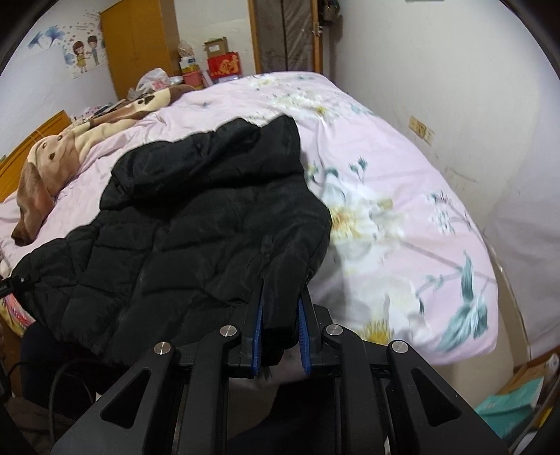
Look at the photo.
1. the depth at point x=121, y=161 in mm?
352
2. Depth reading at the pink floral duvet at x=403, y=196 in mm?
305
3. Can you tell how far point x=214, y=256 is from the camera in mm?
273
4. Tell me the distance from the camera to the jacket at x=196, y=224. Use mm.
312
